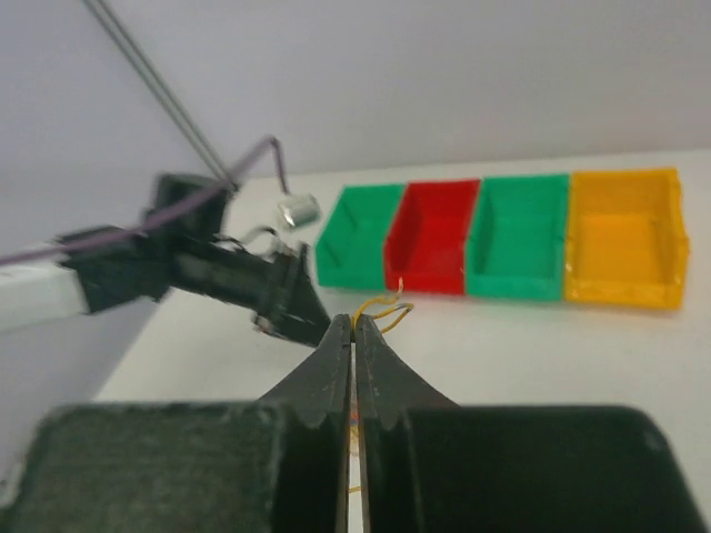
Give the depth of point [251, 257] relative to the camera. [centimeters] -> Approximately 43.8 centimeters.
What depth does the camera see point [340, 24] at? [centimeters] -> The depth is 68.8 centimeters.
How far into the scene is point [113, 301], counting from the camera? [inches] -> Looks like 15.3 inches.
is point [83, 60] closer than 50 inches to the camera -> Yes.
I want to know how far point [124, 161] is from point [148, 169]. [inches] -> ~2.1 inches
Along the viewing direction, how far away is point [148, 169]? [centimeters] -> Its depth is about 91.9 centimeters.
